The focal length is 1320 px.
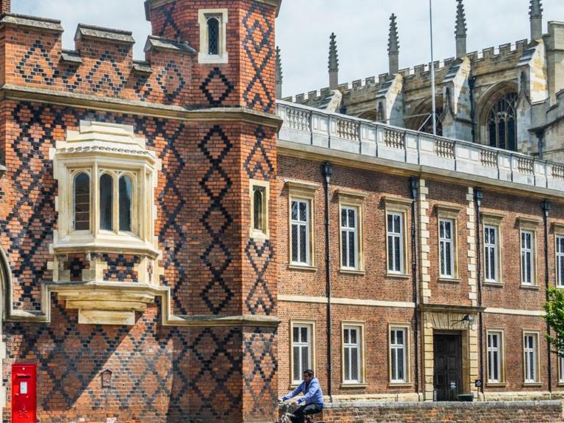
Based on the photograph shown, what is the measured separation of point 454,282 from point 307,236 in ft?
21.3

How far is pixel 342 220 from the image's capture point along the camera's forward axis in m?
34.0

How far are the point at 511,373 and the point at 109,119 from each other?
19.1 meters

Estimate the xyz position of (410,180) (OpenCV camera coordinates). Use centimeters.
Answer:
(341, -86, 3627)

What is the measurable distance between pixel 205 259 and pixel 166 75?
3.63 meters

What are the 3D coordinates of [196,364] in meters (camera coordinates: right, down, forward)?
(-1.61, 2.89, 25.07)

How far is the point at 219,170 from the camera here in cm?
2563

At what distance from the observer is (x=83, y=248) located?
23504 millimetres

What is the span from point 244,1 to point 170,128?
9.63 ft

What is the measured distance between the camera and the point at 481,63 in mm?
65714

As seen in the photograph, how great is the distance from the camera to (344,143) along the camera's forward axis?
112 feet

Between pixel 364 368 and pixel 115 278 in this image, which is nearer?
pixel 115 278

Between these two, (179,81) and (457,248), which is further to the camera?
(457,248)

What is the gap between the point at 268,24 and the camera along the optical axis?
26.5 metres

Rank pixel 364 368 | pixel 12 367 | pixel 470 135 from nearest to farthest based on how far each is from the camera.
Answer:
1. pixel 12 367
2. pixel 364 368
3. pixel 470 135

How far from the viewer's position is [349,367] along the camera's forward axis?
33.9 metres

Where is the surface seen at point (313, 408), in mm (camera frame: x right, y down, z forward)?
(528, 3532, 24294)

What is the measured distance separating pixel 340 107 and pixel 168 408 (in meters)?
46.8

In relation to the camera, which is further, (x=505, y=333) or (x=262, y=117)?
(x=505, y=333)

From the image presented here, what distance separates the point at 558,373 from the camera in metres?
41.8

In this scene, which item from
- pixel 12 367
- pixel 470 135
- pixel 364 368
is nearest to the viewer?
pixel 12 367

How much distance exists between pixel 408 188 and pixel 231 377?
12.4 meters

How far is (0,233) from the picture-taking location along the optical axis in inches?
909
